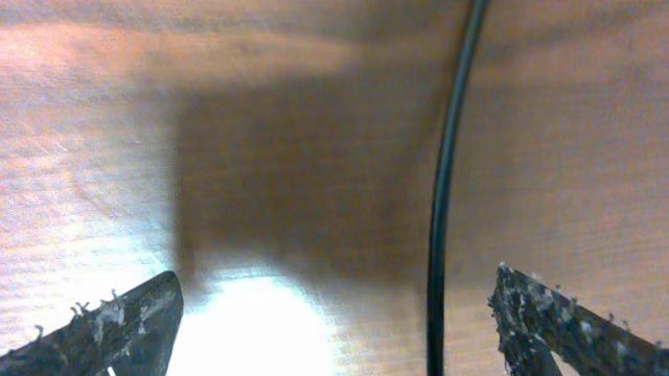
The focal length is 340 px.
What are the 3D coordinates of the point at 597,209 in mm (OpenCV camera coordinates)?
(94, 8, 118)

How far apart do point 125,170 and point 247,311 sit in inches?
2.26

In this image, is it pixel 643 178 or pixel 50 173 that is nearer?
pixel 50 173

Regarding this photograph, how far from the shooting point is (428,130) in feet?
0.354

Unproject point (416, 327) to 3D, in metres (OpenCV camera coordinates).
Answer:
(0.030, 0.049, 0.117)

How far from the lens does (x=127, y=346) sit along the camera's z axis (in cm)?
7.5

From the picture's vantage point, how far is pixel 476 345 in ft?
0.396

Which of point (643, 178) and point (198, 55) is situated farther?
point (643, 178)

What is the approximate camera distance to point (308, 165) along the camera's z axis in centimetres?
10.6

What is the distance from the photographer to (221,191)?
0.341ft

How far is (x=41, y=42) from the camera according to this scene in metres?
0.093

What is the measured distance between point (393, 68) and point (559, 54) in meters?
0.056

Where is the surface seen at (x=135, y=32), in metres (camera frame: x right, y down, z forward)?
(-0.056, -0.044, 0.095)

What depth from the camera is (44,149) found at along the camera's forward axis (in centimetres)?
9.7

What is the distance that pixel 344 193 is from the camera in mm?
108

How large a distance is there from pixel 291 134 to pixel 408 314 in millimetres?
73

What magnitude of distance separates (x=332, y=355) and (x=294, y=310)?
0.021 m

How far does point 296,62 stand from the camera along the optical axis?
0.331 ft

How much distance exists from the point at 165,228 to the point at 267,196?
0.106 ft
